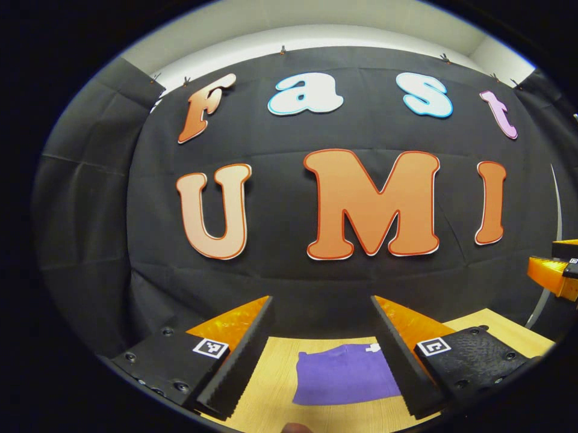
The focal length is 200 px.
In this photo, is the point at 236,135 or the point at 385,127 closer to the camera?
the point at 385,127

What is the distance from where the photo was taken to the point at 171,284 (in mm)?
626

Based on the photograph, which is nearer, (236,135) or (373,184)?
(373,184)

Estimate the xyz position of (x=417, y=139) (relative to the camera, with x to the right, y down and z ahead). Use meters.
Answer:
(0.353, -0.257, 0.416)

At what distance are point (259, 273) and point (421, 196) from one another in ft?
1.746

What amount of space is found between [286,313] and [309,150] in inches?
22.74

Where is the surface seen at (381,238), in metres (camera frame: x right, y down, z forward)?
(0.239, 0.065, 0.457)

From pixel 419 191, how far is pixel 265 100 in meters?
0.573

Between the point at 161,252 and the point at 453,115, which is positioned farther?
the point at 161,252

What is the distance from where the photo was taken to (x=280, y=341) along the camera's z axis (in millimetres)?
578

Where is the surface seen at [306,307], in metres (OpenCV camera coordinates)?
(0.048, 0.330, 0.551)

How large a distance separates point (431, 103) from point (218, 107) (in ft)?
2.382

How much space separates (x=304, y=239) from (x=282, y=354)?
18.19 inches

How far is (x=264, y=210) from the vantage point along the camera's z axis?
0.539 metres

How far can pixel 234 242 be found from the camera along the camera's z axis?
22.47 inches

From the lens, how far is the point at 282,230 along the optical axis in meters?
0.534

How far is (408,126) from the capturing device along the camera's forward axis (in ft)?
1.379

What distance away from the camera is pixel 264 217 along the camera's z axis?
54.1 centimetres

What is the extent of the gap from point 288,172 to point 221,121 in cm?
34.5

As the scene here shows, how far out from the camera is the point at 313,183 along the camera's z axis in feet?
1.651

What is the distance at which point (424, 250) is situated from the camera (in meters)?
0.431
